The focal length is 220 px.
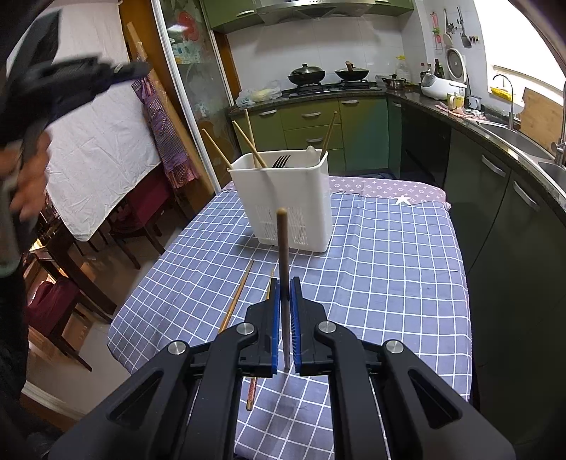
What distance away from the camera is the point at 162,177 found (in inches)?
54.52

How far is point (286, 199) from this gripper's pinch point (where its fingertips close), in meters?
0.196

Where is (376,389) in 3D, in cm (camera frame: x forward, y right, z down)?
(6.1, 3.6, 5.9)

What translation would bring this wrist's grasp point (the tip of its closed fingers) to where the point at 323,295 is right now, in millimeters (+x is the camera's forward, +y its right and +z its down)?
(171, 61, 52)

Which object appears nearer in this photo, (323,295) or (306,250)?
(323,295)

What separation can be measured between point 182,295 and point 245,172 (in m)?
0.241

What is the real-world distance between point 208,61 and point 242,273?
175.6 cm

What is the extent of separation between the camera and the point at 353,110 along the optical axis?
56.63 inches

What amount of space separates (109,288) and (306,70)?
8.459 feet

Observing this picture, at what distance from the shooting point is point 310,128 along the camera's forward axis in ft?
5.240

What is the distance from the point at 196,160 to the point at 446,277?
1418 mm

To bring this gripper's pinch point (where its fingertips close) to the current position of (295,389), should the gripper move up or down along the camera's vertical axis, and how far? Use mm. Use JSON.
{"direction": "down", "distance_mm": 146}

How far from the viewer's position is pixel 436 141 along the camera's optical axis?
82.0 centimetres

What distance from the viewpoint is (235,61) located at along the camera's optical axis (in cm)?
164.1

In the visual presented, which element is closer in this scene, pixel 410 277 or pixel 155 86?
pixel 410 277

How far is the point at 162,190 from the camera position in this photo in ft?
4.566

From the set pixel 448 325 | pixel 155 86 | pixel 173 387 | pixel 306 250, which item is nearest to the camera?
pixel 173 387

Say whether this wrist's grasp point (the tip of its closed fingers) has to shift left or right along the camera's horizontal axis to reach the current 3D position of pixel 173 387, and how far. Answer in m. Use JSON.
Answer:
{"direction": "left", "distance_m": 0.035}

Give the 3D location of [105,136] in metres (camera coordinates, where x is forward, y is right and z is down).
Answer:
(0.767, -0.906, -0.501)

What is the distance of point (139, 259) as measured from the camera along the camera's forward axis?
1692mm

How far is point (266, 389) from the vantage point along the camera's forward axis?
213 millimetres

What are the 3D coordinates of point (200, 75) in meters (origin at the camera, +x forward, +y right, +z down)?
(1.158, -0.569, -1.116)

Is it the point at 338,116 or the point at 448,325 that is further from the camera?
the point at 338,116

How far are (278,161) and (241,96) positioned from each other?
5.902ft

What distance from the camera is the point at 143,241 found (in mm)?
1899

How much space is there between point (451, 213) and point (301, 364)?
112.4cm

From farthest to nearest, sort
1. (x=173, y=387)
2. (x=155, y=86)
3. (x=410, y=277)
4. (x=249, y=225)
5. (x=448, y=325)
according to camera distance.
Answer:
(x=155, y=86) → (x=249, y=225) → (x=410, y=277) → (x=448, y=325) → (x=173, y=387)
